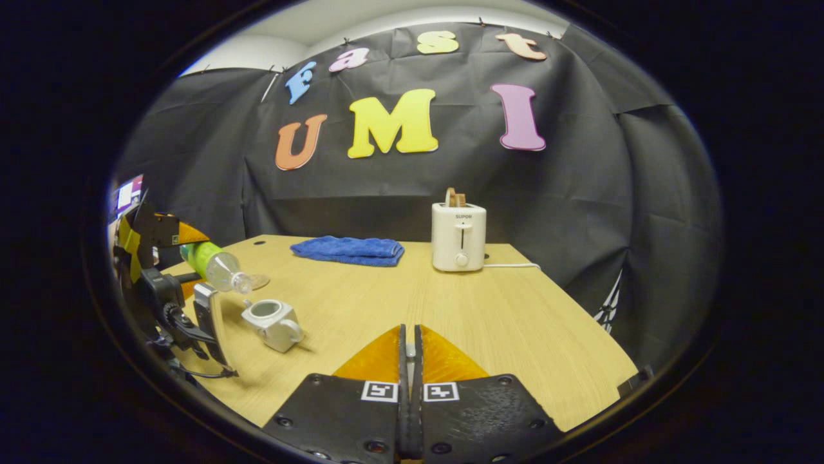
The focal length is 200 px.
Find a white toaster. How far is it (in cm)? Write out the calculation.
Location: (459, 221)
Opposite edges: (431, 236), (484, 238)
Size in pixels = √((484 − 431)² + (238 − 236)²) = 53 px
True size ≈ 12.5 cm
Depth = focal length × true size / size in pixels = 200 × 12.5 / 53 = 47.2 cm
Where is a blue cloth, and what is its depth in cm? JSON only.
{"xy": [367, 252], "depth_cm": 55.2}
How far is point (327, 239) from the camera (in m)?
0.697
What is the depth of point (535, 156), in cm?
53.4
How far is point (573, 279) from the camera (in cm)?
57.0
